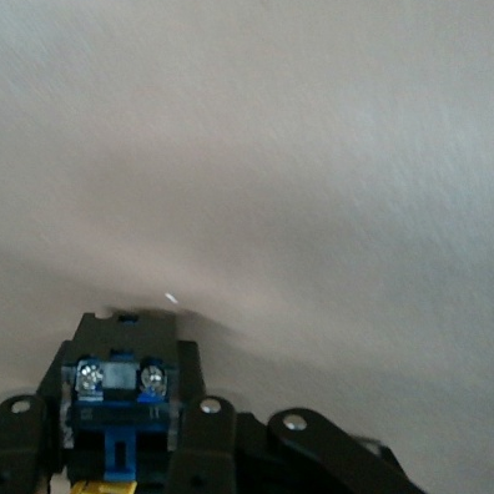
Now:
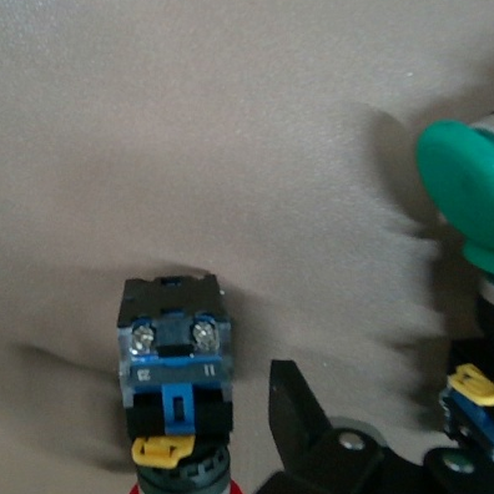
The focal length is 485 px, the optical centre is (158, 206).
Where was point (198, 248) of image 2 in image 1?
[373, 424]
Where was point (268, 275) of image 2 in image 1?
[439, 447]
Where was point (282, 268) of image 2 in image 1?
[452, 441]
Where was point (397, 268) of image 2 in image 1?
out of view
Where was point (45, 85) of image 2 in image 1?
[236, 289]
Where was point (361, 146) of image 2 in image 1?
out of view
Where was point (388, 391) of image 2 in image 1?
out of view
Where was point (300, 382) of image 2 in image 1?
on the gripper
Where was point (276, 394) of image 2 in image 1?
on the gripper
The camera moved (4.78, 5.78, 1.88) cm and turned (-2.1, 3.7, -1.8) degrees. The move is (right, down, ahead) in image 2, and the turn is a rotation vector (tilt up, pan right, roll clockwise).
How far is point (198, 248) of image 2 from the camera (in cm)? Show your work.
Same point in image 1: (373, 424)
Lens distortion: small
With the camera's turn undone = (373, 424) rotated by (2.1, -3.7, 1.8) degrees = (327, 404)
Disparity in y = 404 - 248 = 156 px
Pixels from centre = 404 - 206 = 198 px
Depth = (focal length * move down - pixels from centre * move ahead) / disparity = (485 * 5.78 - 198 * 1.88) / 156 = (2803.3 - 372.24) / 156 = 2431.06 / 156 = 15.6 cm
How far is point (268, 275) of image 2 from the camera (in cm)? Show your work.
Same point in image 1: (439, 447)
Lens distortion: small
With the camera's turn undone = (439, 447) rotated by (2.1, -3.7, 1.8) degrees = (387, 425)
Disparity in y = 425 - 275 = 150 px
Pixels from centre = 425 - 206 = 219 px
Depth = (focal length * move down - pixels from centre * move ahead) / disparity = (485 * 5.78 - 219 * 1.88) / 150 = (2803.3 - 411.72) / 150 = 2391.58 / 150 = 15.9 cm
